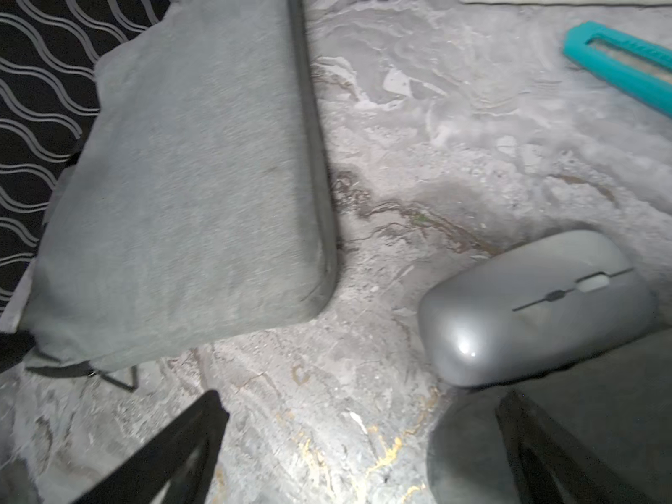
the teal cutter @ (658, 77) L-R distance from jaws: 165 mm to the right
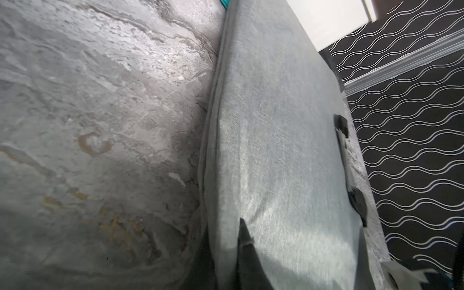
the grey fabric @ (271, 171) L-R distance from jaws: 30 mm to the right
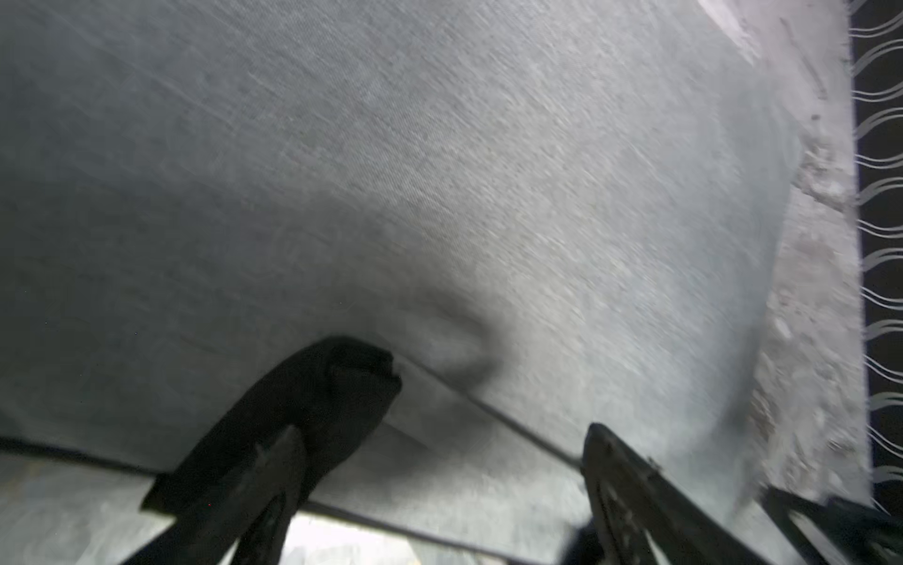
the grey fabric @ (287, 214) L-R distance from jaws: 59 mm to the left
